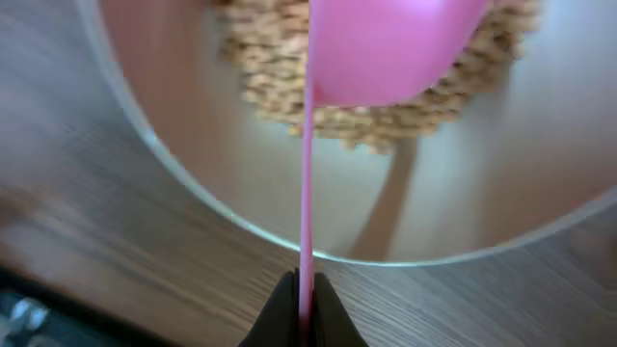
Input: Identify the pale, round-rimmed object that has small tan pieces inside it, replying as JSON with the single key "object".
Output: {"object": "bowl"}
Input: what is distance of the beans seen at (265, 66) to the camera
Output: The camera is 13 cm from the beans seen at (265, 66).
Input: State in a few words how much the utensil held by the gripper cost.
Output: Can't tell from the photo
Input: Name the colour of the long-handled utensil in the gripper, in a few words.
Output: Pink
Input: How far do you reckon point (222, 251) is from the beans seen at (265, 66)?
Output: 18 cm
